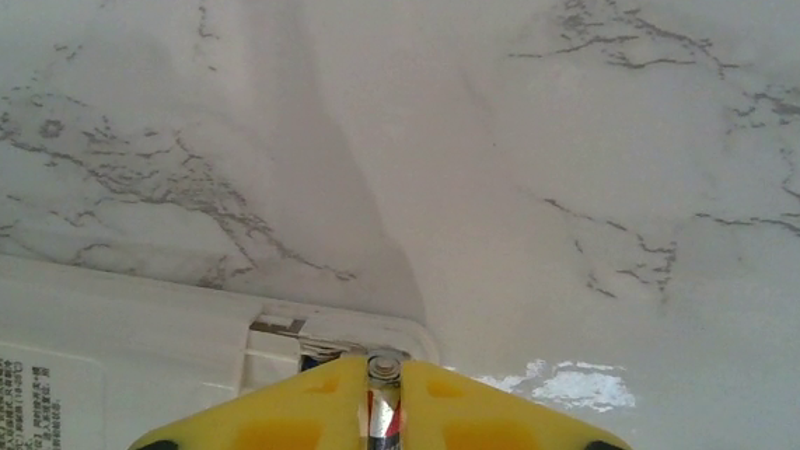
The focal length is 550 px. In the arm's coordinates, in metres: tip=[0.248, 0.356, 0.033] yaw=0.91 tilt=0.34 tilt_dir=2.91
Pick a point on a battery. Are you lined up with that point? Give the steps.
Battery: pixel (384, 438)
Going straight down, the gripper lands at: (396, 346)
Offset right in the picture ~ -0.001 m
Offset up in the picture ~ -0.013 m
Picture right, in the arm's axes = (cos(yaw), sin(yaw)) = (cos(0.91), sin(0.91)) = (0.614, 0.790)
Picture up, in the arm's axes = (-sin(yaw), cos(yaw)) = (-0.790, 0.614)
Move = offset right * picture right + offset up * picture up = -0.001 * (0.614, 0.790) + (-0.013) * (-0.790, 0.614) = (0.010, -0.009) m
Goal = tip + move = (0.248, 0.356) + (0.010, -0.009) = (0.258, 0.347) m
Length of the move = sqrt(0.010**2 + (-0.009)**2) = 0.013 m
Lined up (within 0.02 m)? 0.013 < 0.02, so yes
